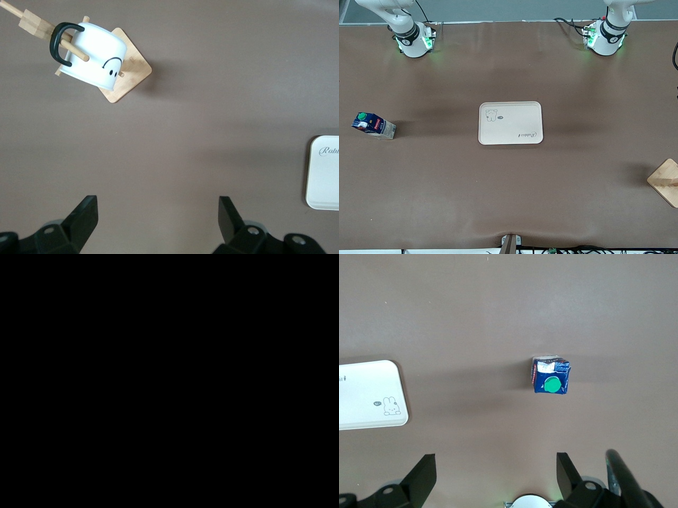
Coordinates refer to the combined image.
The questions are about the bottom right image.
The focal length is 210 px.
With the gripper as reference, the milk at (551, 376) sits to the right.
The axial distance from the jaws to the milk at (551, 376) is 28.4 cm.
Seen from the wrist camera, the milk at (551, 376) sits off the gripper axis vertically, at 3.9 cm up.
